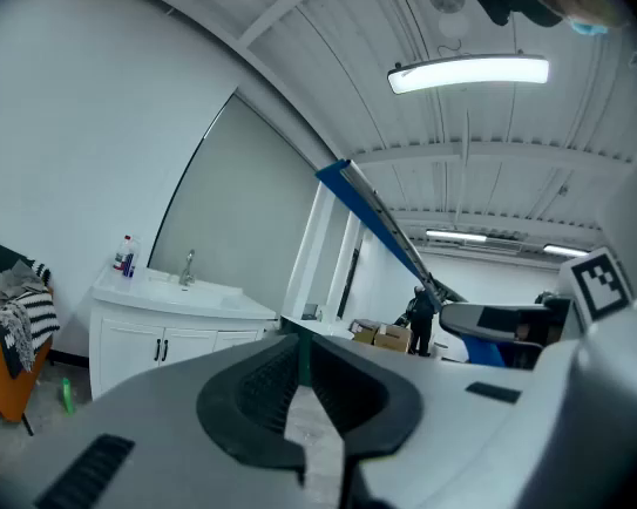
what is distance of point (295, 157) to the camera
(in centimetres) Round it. approximately 204 cm
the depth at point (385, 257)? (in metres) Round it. approximately 4.95 m
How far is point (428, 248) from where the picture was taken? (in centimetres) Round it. approximately 421 cm
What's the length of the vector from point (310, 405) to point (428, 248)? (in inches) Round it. approximately 170 in
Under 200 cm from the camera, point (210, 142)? yes
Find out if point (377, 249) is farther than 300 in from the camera no
